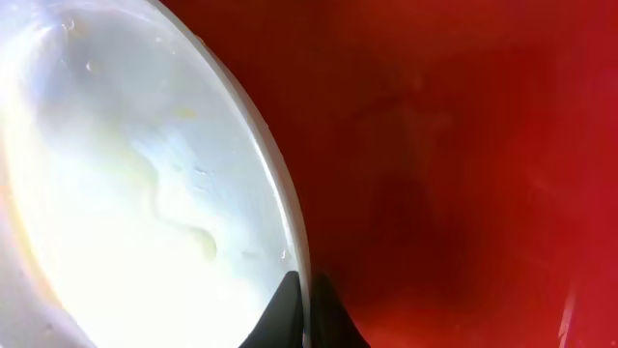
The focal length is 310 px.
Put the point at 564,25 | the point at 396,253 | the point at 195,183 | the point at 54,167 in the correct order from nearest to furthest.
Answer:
the point at 564,25
the point at 396,253
the point at 195,183
the point at 54,167

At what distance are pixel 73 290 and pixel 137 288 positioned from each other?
4.5 cm

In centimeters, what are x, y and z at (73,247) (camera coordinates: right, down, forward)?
(-11.2, 3.6, 15.0)

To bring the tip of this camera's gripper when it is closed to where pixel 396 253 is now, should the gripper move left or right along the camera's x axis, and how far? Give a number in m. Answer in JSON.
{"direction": "right", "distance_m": 0.026}

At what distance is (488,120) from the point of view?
7.3 centimetres

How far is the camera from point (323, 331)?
0.06 metres

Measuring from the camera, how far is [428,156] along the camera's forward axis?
0.08 m

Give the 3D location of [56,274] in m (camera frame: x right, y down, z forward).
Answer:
(-0.127, 0.052, 0.158)

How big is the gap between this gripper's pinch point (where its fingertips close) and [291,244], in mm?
15

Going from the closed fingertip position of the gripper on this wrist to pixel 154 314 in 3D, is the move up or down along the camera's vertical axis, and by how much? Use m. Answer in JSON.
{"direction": "down", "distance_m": 0.027}

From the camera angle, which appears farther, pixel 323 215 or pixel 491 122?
pixel 323 215

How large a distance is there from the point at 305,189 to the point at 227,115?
0.116 feet

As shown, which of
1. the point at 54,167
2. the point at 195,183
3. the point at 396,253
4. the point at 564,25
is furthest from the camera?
the point at 54,167

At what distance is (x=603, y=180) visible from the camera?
0.07m

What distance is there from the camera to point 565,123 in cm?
6.7

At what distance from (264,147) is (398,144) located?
42 millimetres

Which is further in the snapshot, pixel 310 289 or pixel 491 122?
pixel 310 289

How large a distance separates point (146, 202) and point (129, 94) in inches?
1.65

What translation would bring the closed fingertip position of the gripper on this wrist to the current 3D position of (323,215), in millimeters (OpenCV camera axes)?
(6, -22, 3)

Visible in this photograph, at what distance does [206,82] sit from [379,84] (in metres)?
0.06

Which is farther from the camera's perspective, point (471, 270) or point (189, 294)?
point (189, 294)

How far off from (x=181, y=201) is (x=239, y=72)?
54mm

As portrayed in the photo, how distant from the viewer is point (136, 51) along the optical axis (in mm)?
110

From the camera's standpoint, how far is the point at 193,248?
0.396 ft

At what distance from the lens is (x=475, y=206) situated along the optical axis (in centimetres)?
7.9

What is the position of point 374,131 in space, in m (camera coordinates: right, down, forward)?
(0.019, -0.011, 0.085)

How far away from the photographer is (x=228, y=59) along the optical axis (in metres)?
0.10
